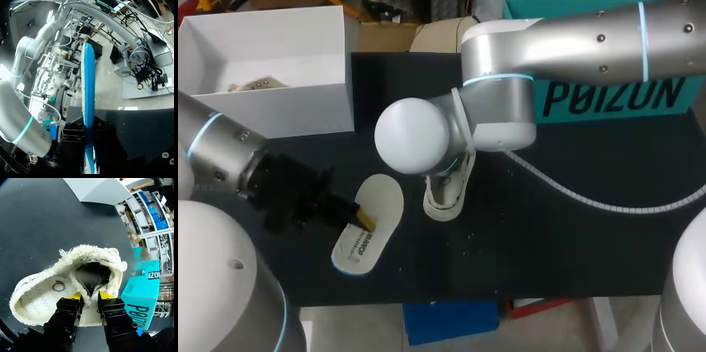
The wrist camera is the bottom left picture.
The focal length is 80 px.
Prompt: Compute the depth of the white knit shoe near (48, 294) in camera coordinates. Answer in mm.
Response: Roughly 115 millimetres.

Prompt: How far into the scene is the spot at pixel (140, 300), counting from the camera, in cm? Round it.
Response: Roughly 20 centimetres.

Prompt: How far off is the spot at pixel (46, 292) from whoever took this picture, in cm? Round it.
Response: It's about 11 centimetres away.

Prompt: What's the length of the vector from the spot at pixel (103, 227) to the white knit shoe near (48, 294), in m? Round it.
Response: Best guess: 0.26 metres.

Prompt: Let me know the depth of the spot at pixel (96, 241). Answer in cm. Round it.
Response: 22 centimetres from the camera.

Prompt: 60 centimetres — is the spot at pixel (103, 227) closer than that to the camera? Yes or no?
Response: Yes.

